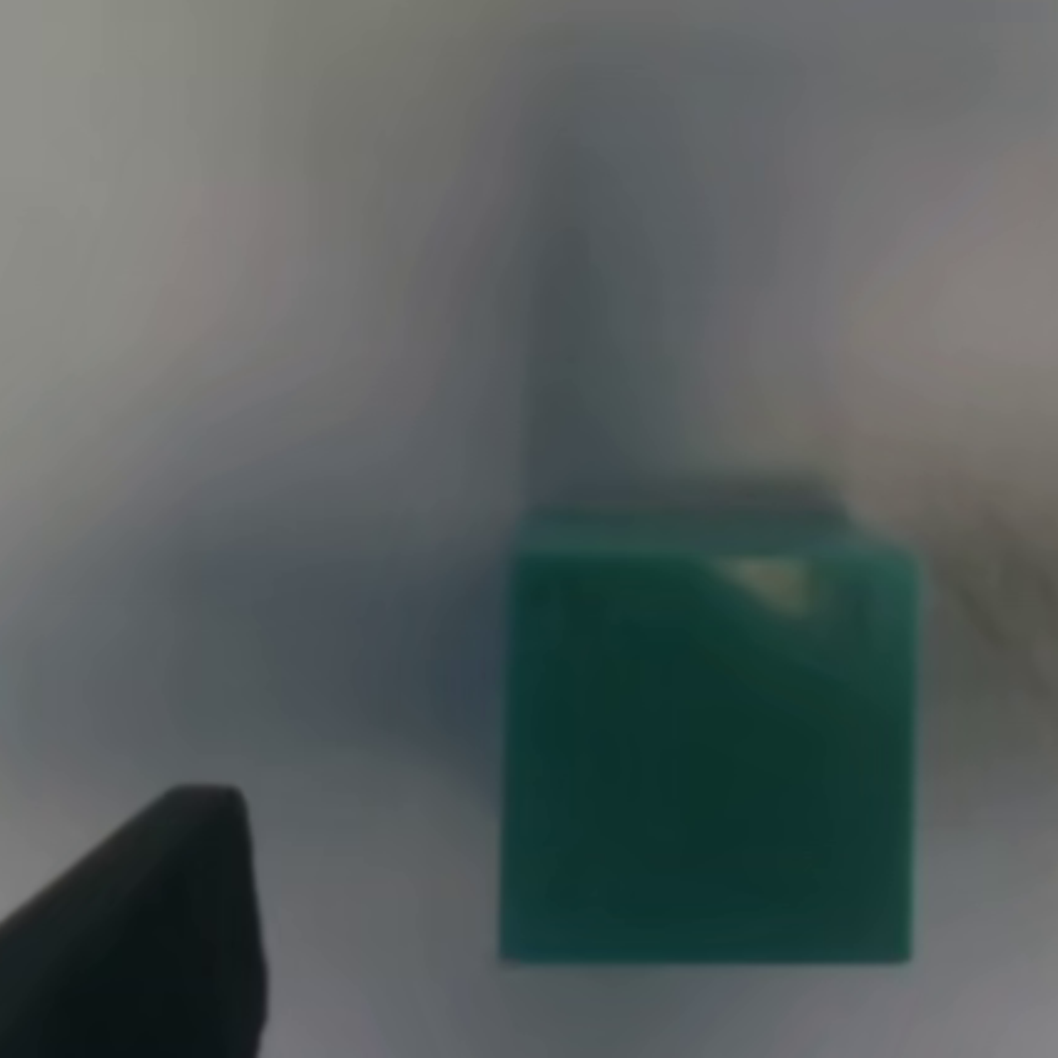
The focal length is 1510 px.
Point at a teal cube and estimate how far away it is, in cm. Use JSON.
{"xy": [708, 735], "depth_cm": 14.3}
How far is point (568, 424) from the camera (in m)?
0.18
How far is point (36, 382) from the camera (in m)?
0.18
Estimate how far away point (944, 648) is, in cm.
19.1
